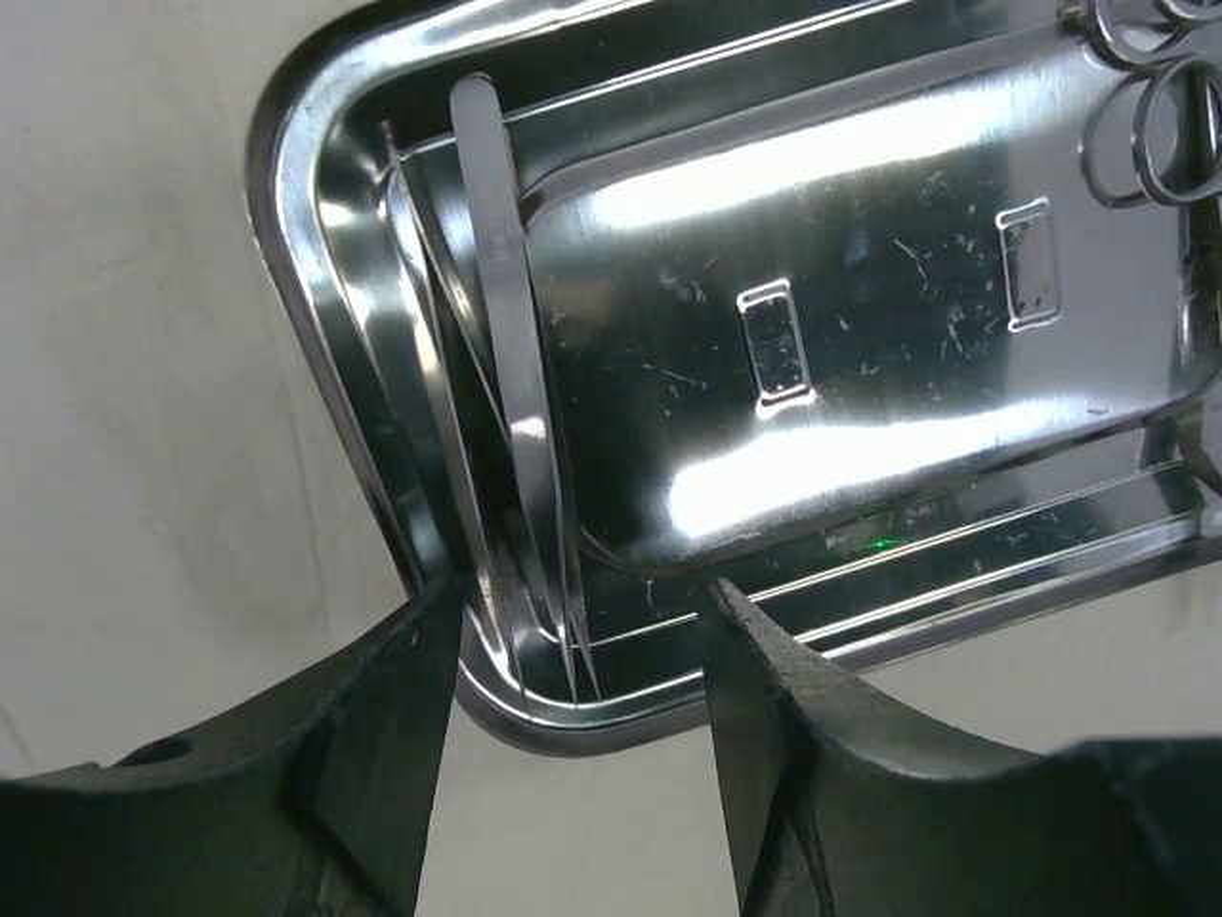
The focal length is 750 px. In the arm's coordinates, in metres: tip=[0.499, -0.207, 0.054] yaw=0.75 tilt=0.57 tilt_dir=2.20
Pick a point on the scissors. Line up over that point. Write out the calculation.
Scissors: at (1190, 52)
Going straight down, the gripper lands at: (578, 540)
Offset right in the picture ≈ 0.127 m
Offset up in the picture ≈ 0.104 m
Picture right, in the arm's axes = (cos(yaw), sin(yaw)) = (cos(0.75), sin(0.75)) = (0.732, 0.682)
Picture up, in the arm's axes = (-sin(yaw), cos(yaw)) = (-0.682, 0.732)
Move = offset right × picture right + offset up × picture up = 0.127 × (0.732, 0.682) + 0.104 × (-0.682, 0.732) = (0.022, 0.163) m
Goal = tip + move = (0.499, -0.207) + (0.022, 0.163) = (0.521, -0.044) m
Length of the move = √(0.022² + 0.163²) = 0.164 m
Lined up already (within 0.02 m)? 0.164 ≥ 0.02, so no
